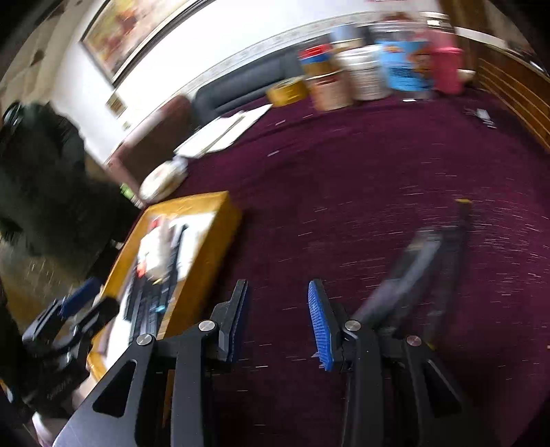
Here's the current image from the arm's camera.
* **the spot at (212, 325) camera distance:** 7.6 cm
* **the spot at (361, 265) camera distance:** 17.5 cm
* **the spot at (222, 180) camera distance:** 36.7 cm
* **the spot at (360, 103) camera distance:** 33.7 cm
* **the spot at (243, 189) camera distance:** 32.0 cm
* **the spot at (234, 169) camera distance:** 37.5 cm
